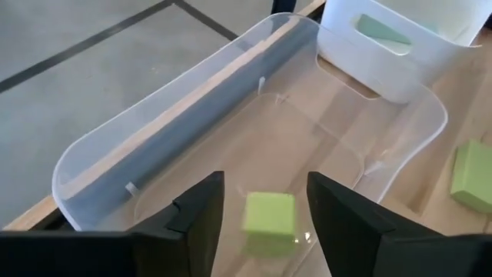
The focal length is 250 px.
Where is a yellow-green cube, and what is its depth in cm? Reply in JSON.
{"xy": [269, 215], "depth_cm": 16.0}
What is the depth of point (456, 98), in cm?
26.8
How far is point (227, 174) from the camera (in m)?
0.202
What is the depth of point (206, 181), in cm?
9.2
